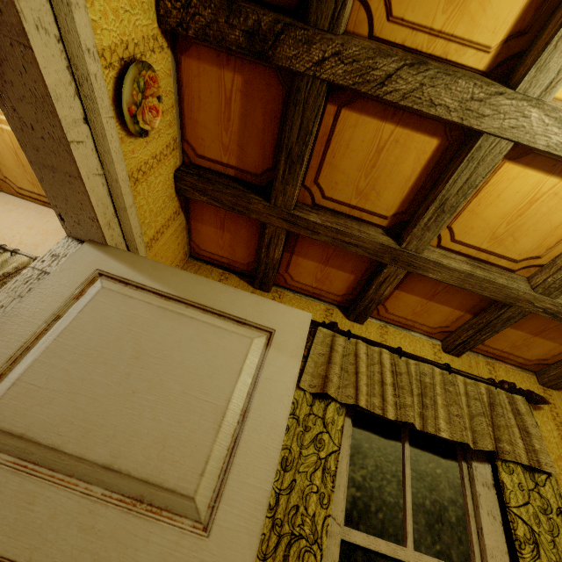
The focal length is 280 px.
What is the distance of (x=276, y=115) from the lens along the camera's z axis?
1479 mm

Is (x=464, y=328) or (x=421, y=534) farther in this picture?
(x=464, y=328)

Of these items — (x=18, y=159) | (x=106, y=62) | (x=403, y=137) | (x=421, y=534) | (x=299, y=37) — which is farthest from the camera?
(x=18, y=159)

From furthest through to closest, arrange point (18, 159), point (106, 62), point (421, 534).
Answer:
point (18, 159)
point (421, 534)
point (106, 62)

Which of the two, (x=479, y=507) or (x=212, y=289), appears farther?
(x=479, y=507)

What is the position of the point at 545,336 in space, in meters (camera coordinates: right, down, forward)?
(1.99, 0.42, 2.12)

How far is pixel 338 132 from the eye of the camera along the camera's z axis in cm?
146

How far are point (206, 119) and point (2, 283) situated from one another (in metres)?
1.71

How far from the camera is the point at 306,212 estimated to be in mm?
1771

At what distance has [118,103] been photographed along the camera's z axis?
1155 mm

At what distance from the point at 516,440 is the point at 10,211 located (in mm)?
4259

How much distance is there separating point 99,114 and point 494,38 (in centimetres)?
150

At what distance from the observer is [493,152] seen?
1.25 meters

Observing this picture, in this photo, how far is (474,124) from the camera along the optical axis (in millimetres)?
1187

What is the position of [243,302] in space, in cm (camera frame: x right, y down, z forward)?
(-17, 10, 128)

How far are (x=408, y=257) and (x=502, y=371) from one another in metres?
1.55

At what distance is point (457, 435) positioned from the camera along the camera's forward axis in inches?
70.5

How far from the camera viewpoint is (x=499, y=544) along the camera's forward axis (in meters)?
1.60

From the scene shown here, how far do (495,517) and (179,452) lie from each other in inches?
78.6

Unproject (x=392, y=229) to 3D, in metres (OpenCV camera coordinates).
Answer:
(0.71, -0.33, 1.79)

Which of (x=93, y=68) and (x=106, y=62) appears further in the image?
(x=106, y=62)

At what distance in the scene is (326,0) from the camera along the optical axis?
104 cm

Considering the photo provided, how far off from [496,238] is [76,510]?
221 centimetres
